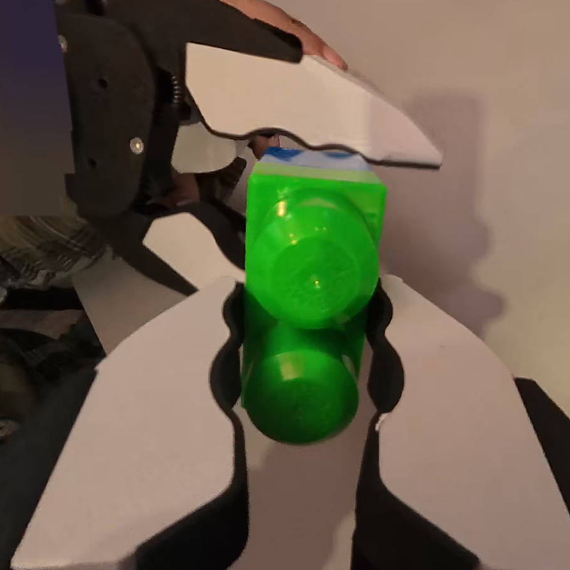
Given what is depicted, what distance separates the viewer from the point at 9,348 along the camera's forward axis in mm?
520

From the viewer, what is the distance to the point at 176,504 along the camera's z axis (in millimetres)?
68

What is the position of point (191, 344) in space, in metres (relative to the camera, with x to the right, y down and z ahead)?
(-0.018, 0.012, 0.101)

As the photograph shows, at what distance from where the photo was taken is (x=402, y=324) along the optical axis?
0.349 ft

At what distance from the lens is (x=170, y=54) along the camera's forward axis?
18.2cm

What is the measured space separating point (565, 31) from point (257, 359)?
1.090 ft

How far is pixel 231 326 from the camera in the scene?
0.110m

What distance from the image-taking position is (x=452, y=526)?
6.4 centimetres

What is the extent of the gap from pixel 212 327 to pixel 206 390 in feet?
0.062

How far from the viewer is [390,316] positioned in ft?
0.358

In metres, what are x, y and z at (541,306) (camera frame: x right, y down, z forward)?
(0.174, 0.016, 0.338)

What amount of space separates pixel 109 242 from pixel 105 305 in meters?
0.294

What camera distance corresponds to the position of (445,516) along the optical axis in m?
0.065

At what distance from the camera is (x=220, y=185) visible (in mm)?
296

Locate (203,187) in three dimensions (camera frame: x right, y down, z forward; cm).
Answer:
(-3.8, -4.5, 24.9)
